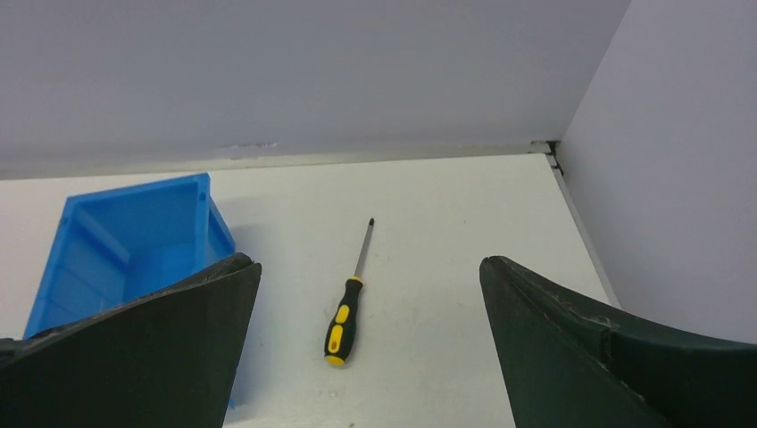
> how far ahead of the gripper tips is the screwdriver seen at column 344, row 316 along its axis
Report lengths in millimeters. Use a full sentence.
In the gripper's forward direction, the gap from the tips to the screwdriver seen at column 344, row 316 measures 105 mm.
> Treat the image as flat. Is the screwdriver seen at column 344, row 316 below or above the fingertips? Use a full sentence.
In the image, the screwdriver seen at column 344, row 316 is below the fingertips.
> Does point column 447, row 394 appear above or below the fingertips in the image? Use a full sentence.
In the image, point column 447, row 394 is below the fingertips.
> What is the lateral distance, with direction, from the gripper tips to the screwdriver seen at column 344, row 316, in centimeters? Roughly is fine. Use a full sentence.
The side-to-side move that centers the gripper on the screwdriver seen at column 344, row 316 is 3 cm to the left.
